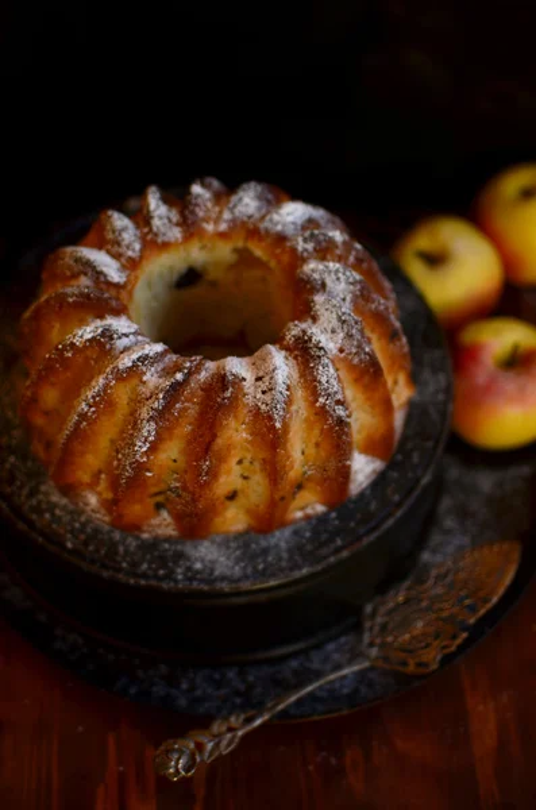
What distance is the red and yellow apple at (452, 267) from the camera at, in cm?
87.3 centimeters
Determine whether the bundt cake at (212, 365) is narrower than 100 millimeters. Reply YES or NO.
NO
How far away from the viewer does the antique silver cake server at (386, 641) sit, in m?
0.752 meters
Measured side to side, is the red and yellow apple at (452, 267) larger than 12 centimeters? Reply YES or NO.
NO
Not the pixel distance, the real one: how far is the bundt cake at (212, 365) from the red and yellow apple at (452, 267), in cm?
23.0 centimeters
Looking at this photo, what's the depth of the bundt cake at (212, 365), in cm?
70.3 centimeters
